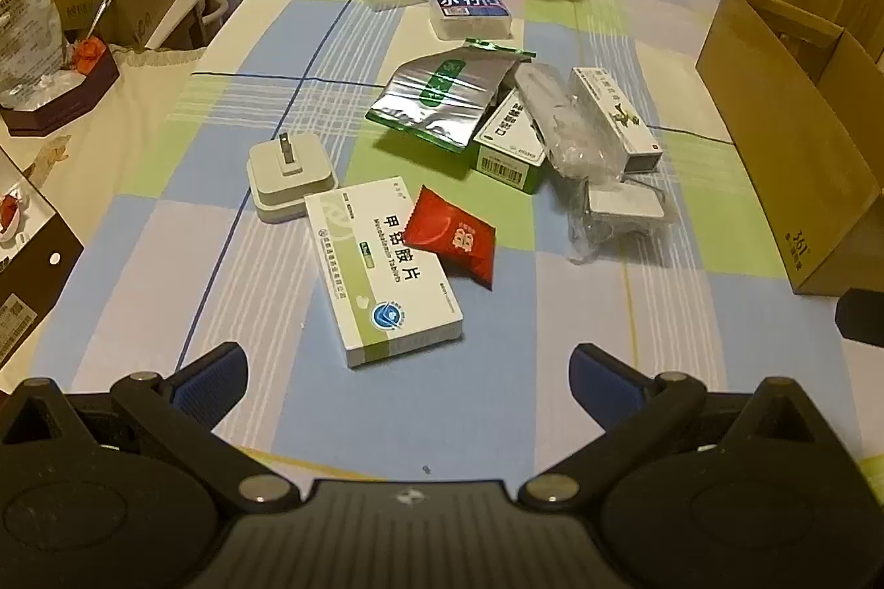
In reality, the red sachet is 0.037 m wide.
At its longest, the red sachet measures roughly 0.062 m.
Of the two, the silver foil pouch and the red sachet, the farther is the silver foil pouch.
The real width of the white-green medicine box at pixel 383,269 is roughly 0.068 m.
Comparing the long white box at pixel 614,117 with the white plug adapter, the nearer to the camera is the white plug adapter.
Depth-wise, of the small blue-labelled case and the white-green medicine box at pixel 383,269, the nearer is the white-green medicine box.
